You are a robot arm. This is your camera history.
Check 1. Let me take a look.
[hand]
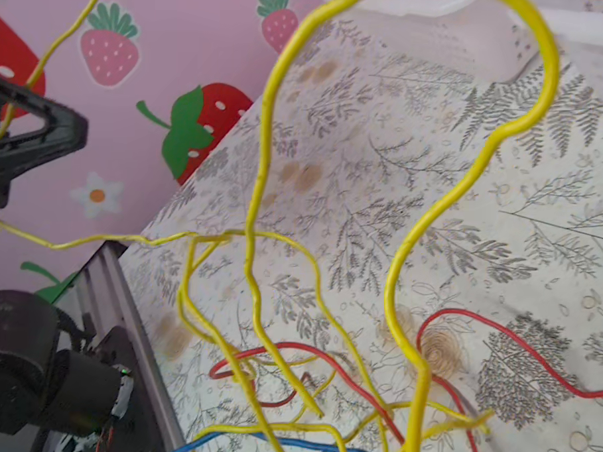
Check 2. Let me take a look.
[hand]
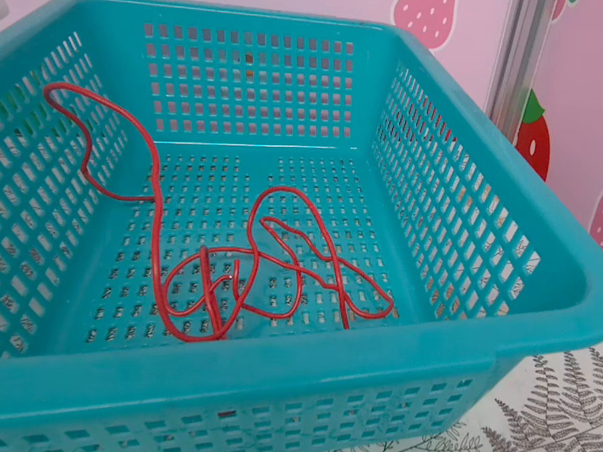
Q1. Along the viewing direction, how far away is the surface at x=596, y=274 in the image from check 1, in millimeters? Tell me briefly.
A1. It's 229 mm away.

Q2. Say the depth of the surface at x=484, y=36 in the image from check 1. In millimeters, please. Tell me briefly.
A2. Roughly 315 mm from the viewpoint.

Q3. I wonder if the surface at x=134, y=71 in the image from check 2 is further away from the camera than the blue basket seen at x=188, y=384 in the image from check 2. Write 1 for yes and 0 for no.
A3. 1

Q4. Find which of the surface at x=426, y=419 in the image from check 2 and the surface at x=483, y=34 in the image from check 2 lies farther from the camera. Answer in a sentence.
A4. My answer is the surface at x=483, y=34 in the image from check 2.

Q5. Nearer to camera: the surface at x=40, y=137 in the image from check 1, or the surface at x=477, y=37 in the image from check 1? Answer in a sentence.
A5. The closer one is the surface at x=40, y=137 in the image from check 1.

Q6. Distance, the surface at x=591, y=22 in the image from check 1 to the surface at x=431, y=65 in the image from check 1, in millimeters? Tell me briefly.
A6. Estimated: 271 mm.

